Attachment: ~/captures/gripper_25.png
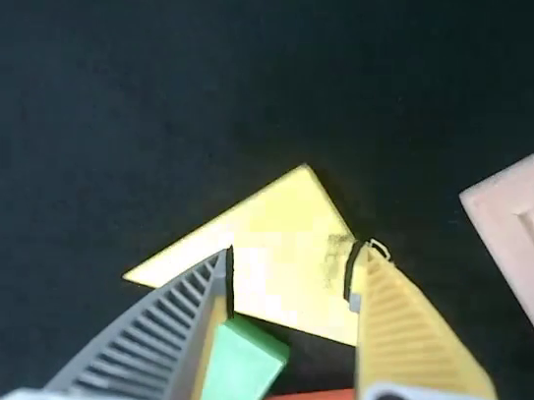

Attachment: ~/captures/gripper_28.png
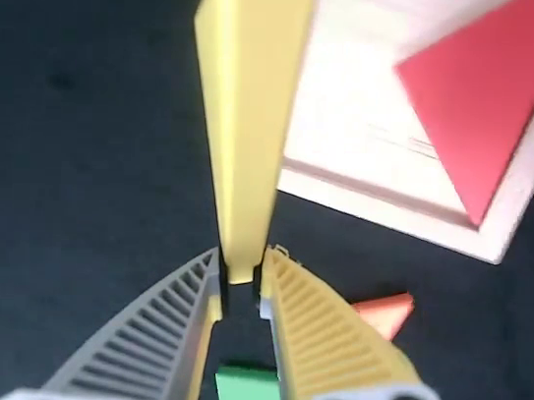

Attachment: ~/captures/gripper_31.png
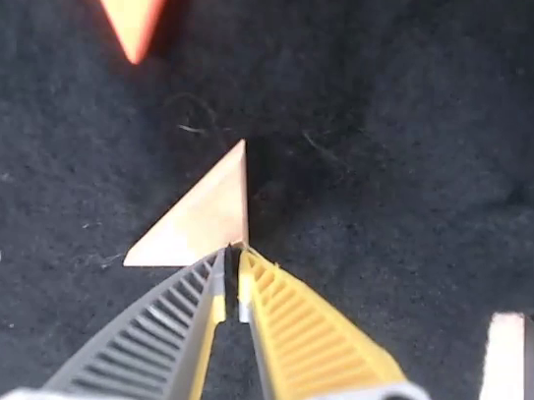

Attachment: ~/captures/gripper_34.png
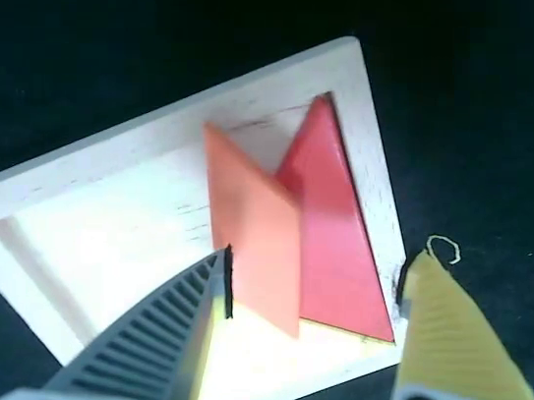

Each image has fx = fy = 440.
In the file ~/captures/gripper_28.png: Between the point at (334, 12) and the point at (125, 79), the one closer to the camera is the point at (334, 12).
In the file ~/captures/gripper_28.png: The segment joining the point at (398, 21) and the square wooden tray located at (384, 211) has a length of 7cm.
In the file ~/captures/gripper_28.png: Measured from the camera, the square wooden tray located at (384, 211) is 18cm away.
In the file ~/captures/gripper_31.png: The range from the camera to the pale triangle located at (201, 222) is 12cm.
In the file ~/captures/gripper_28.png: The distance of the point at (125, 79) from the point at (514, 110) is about 17cm.
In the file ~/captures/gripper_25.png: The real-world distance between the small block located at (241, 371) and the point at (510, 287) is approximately 8cm.
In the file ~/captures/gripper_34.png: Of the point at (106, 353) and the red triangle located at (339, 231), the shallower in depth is the point at (106, 353).
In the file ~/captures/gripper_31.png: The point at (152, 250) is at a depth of 12cm.
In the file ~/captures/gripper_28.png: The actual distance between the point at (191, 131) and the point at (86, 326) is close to 14cm.
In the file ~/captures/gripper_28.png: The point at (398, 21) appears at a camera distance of 17cm.
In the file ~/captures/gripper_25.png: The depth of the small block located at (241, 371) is 13cm.
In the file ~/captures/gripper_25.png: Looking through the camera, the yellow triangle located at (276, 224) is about 13cm away.
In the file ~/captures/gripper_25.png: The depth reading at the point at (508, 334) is 12cm.
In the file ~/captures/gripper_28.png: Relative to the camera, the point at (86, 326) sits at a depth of 27cm.
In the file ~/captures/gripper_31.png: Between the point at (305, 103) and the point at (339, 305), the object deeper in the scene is the point at (339, 305).
